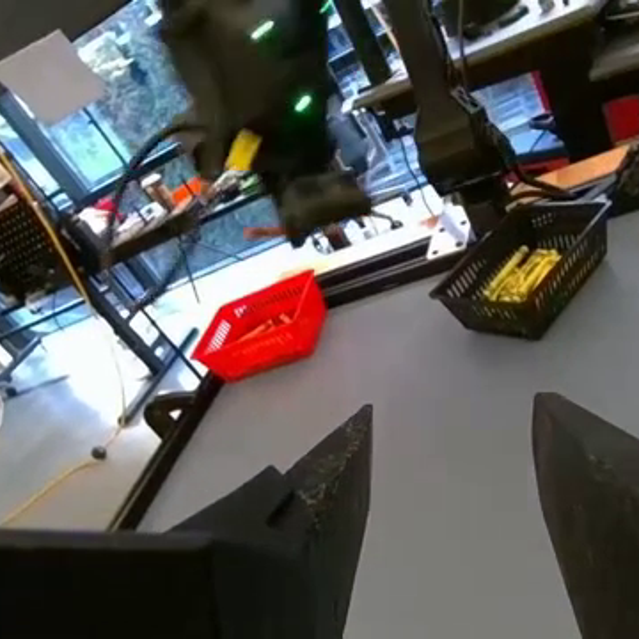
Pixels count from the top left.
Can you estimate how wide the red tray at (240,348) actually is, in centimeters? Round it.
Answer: 17 cm
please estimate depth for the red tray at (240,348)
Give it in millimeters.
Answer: 679 mm
